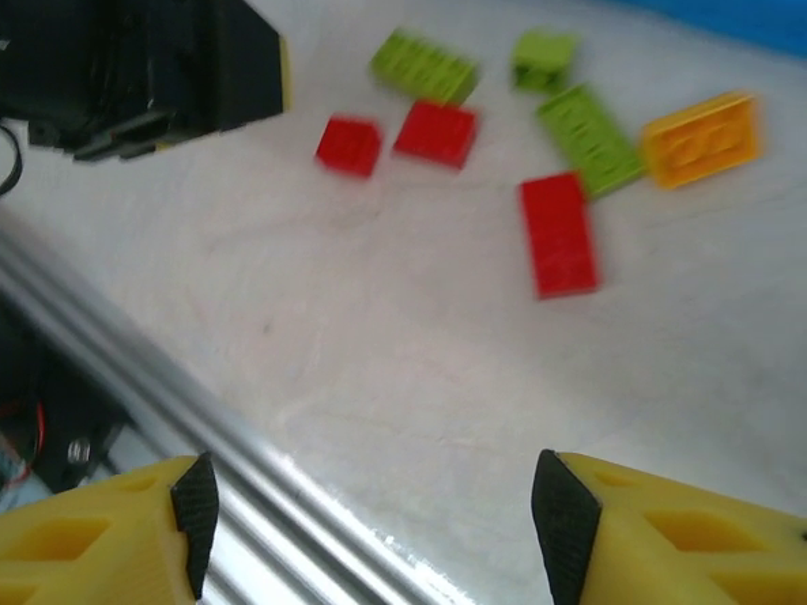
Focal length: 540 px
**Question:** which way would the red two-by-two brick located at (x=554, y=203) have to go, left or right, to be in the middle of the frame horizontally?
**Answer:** Left

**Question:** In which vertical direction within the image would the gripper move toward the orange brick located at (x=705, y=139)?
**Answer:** Up

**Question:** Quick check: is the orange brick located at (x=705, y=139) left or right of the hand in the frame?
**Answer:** Right

